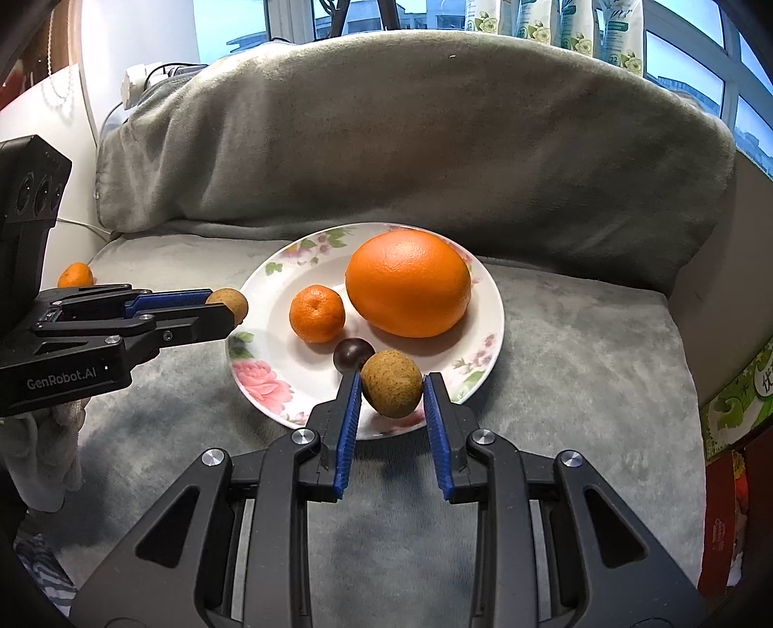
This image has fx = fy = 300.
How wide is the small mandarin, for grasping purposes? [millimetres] 37 mm
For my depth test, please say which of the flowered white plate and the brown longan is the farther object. The flowered white plate
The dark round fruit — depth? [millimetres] 168 mm
